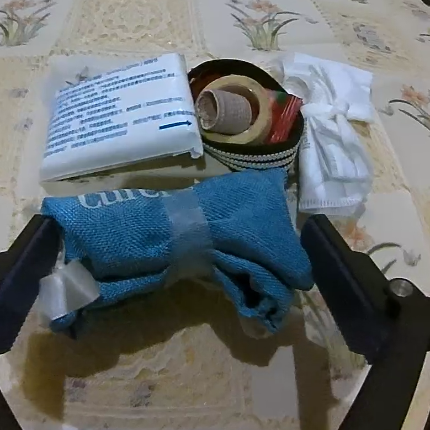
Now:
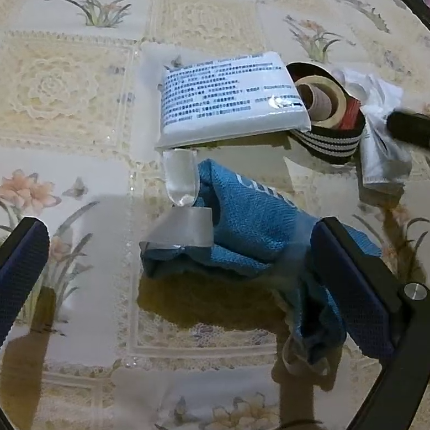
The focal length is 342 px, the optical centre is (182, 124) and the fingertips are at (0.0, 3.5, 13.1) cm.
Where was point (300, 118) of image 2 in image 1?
[189, 140]
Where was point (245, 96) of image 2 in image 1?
[124, 117]
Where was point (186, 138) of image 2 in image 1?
[65, 170]
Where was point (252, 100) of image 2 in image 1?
[130, 122]
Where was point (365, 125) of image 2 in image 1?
[304, 132]
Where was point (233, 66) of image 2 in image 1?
[120, 79]
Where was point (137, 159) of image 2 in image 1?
[21, 195]
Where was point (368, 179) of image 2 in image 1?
[306, 203]
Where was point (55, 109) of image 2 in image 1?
out of view
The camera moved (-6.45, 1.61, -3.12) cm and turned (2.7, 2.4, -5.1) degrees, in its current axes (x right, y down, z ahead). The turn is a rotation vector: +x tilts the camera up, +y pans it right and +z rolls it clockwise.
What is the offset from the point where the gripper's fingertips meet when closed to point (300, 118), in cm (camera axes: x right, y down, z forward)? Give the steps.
Same point in image 1: (189, 140)
Lens distortion: small
Without the rotation = (189, 140) rotated by (-2.7, -2.4, 5.1) degrees = (173, 156)
Parallax in x = 173 − 300 = -127 px
Pixels from centre = 173 − 182 = -9 px
Depth = (focal length × move right − pixels from centre × move ahead) ÷ parallax = (342 × (-6.45) − (-9) × (-3.12)) ÷ (-127) = (-2205.9 − 28.08) ÷ (-127) = -2233.98 ÷ (-127) = 17.6 cm
Right of the camera ≈ 6.4 cm
Down from the camera ≈ -0.3 cm
From the fingertips = (right, down, depth) − fingertips = (6.4, -0.3, 17.6) − (0.0, 3.5, 13.1) = (6.4, -3.8, 4.5) cm
Is that point where the fingertips would close? no
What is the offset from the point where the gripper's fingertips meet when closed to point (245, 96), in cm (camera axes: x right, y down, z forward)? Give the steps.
Same point in image 1: (124, 117)
Lens distortion: small
Without the rotation = (124, 117) rotated by (-2.7, -2.4, 5.1) degrees = (109, 127)
Parallax in x = 109 − 245 = -136 px
Pixels from centre = 109 − 182 = -73 px
Depth = (focal length × move right − pixels from centre × move ahead) ÷ parallax = (342 × (-6.45) − (-73) × (-3.12)) ÷ (-136) = (-2205.9 − 227.76) ÷ (-136) = -2433.66 ÷ (-136) = 17.9 cm
Right of the camera = (x − centre x) × depth ÷ focal length = (245 − 182) × 17.9 ÷ 342 = 3.3 cm
Down from the camera = (y − centre y) × depth ÷ focal length = (96 − 124) × 17.9 ÷ 342 = -1.5 cm
From the fingertips = (right, down, depth) − fingertips = (3.3, -1.5, 17.9) − (0.0, 3.5, 13.1) = (3.3, -5.0, 4.8) cm
Is that point where the fingertips would close? no
